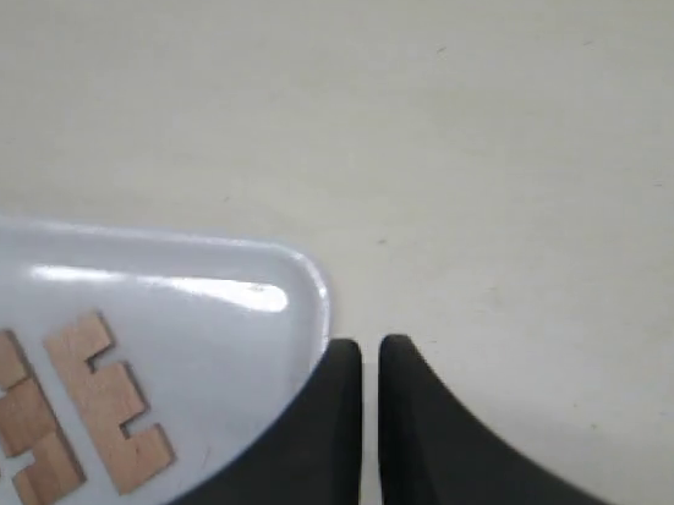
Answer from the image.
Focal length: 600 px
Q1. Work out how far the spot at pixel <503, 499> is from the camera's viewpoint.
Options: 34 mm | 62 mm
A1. 62 mm

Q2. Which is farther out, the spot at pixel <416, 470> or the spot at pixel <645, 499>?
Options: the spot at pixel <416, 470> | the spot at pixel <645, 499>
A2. the spot at pixel <645, 499>

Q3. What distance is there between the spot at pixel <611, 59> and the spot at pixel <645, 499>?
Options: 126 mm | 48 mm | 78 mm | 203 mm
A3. 203 mm

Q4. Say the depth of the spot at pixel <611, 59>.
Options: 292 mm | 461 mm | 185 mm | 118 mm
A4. 292 mm

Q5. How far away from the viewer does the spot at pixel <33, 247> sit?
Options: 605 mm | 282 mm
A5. 282 mm

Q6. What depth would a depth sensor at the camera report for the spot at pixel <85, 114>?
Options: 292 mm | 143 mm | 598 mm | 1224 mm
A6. 292 mm

